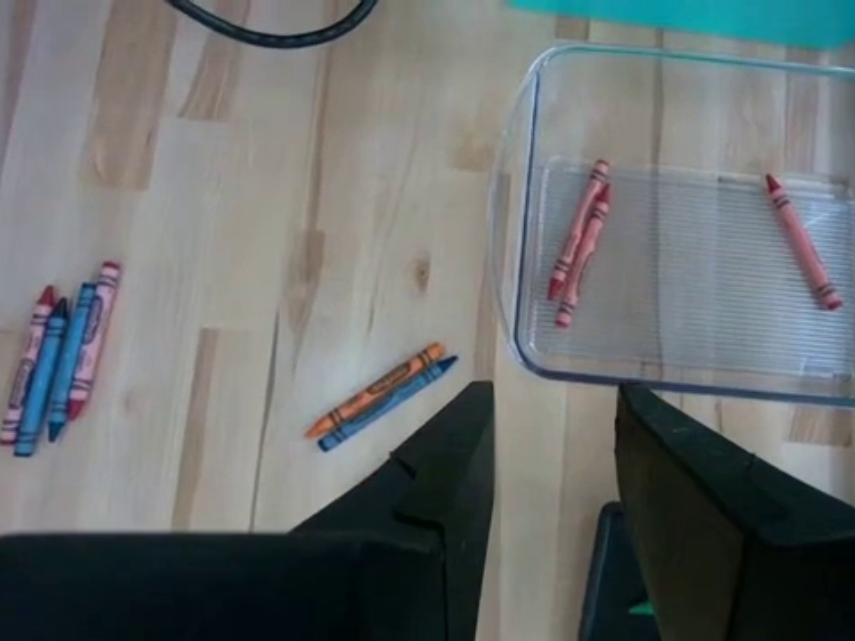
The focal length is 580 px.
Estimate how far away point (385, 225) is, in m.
0.353
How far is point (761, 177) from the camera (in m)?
0.369
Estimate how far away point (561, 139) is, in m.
0.366
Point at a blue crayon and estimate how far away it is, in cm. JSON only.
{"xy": [57, 321], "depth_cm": 32.9}
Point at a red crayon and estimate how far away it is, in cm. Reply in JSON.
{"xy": [829, 300], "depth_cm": 35.6}
